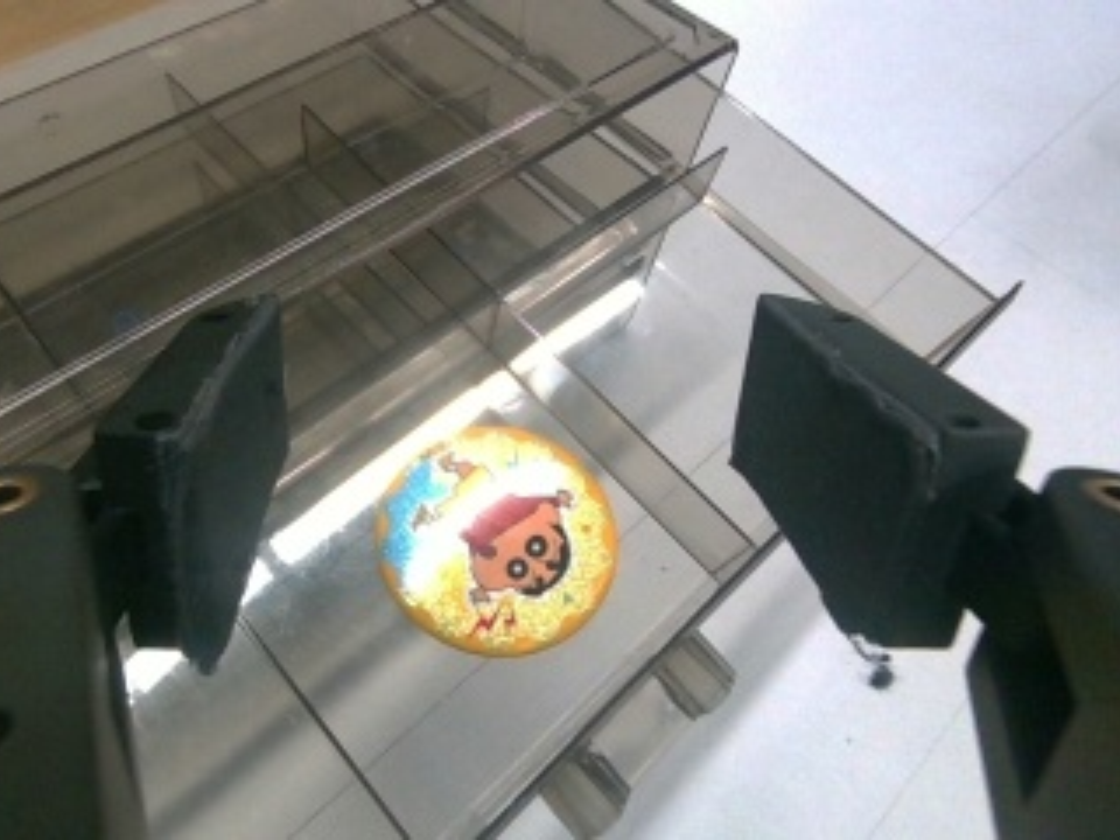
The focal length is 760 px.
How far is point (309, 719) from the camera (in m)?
0.187
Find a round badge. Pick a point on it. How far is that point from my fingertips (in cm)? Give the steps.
Where the fingertips would meet: at (499, 387), depth ≈ 10.8 cm
Round badge: at (498, 537), depth ≈ 13.4 cm
Forward = object depth - fingertip depth = 13.4 - 10.8 = 2.6 cm
Right of the fingertips ≈ 0.1 cm
Down from the fingertips ≈ 2.5 cm
Straight-line distance = sqrt(forward^2 + right^2 + down^2) = sqrt(2.6^2 + 0.1^2 + 2.5^2) = 3.6 cm
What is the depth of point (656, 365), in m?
0.247
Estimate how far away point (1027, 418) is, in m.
0.247
